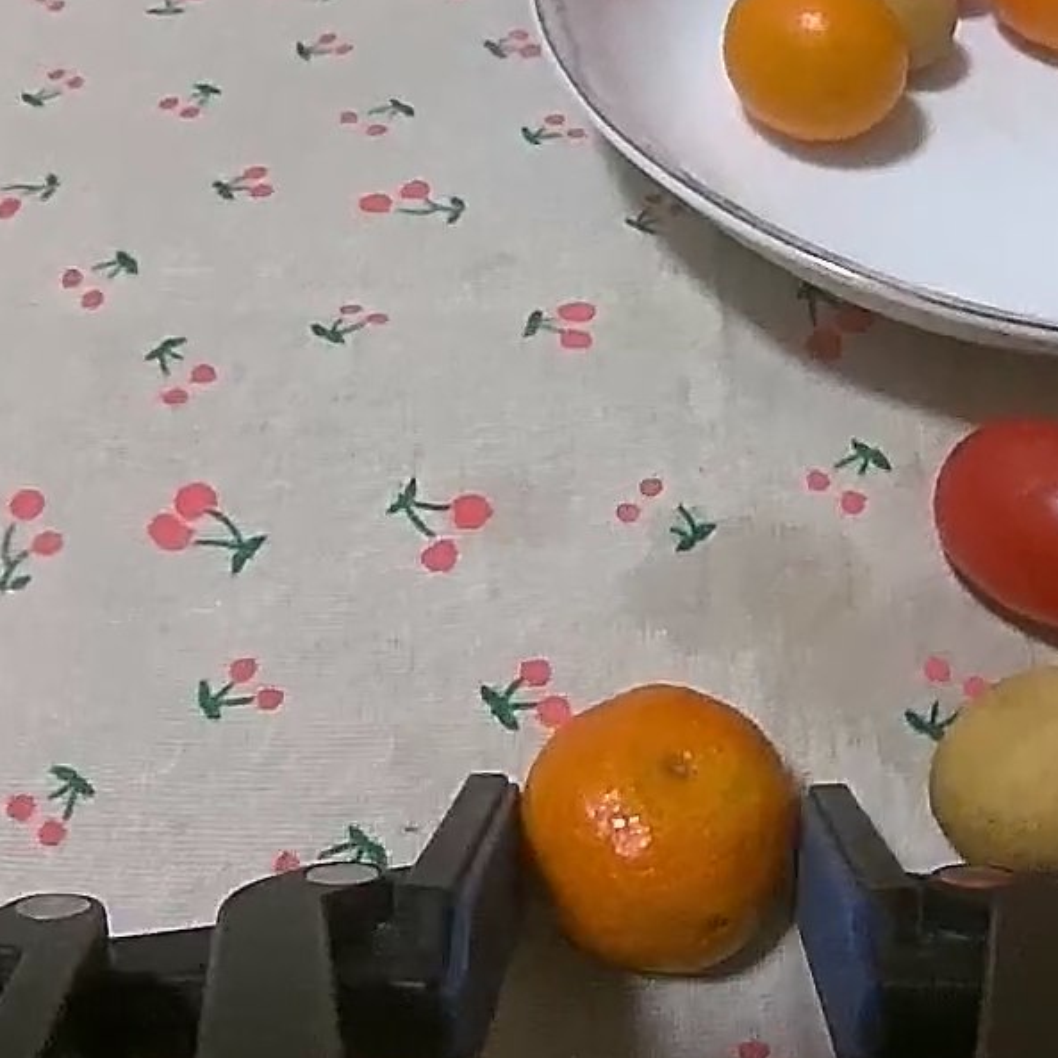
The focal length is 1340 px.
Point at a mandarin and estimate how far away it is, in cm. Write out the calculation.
Position in the image: (659, 830)
Endpoints: (647, 975), (670, 683)
Span in pixels = √((670 - 647)² + (975 - 683)²) = 293 px
Physical span ≈ 3.4 cm
Depth = focal length × physical span / span in pixels = 1340 × 3.4 / 293 = 15.5 cm
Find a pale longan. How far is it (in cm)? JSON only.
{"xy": [1042, 768], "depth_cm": 16.4}
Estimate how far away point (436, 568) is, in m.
0.198
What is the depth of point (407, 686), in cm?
18.7
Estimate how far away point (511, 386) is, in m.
0.219
